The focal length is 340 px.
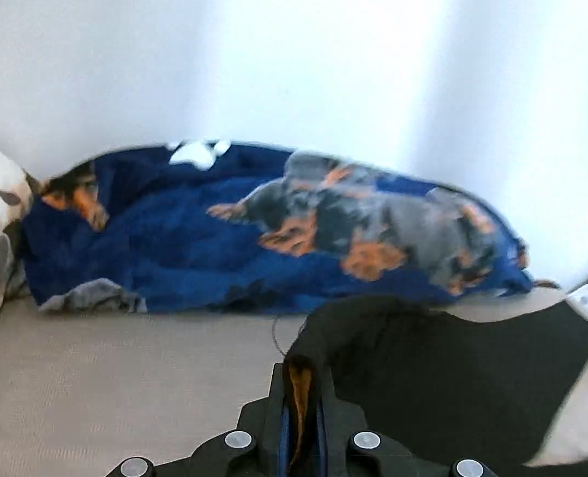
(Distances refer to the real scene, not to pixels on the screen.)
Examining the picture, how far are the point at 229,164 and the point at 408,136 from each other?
0.997 feet

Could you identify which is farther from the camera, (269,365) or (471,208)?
(471,208)

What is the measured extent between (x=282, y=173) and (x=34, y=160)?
0.387m

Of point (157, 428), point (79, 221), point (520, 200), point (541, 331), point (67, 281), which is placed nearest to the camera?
point (157, 428)

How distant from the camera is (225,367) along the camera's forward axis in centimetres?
29.9

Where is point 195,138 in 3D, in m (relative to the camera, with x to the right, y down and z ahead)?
(-0.142, -0.149, 0.461)

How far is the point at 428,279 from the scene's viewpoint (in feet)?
1.423

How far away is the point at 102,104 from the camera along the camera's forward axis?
400 millimetres

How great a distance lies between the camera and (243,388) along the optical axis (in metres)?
0.279

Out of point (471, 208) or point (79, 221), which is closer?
point (79, 221)

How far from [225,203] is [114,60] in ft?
0.912

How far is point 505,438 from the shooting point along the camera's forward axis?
0.806 feet

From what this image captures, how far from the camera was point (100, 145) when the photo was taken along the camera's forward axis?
42.2 centimetres

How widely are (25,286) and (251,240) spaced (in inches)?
11.58

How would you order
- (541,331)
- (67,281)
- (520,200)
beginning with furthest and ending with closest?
(520,200) > (541,331) > (67,281)

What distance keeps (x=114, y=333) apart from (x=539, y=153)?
86.9 centimetres

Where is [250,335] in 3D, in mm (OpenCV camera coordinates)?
(-48, 104, 348)

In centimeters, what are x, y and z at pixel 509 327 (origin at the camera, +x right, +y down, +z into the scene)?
(35.0, 13.2, 44.9)

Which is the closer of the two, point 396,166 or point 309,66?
point 309,66

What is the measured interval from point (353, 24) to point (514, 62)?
35.7 cm

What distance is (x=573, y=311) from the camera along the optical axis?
1.822ft

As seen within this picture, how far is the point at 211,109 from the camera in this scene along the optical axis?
1.480ft

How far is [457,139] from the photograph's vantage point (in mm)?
557
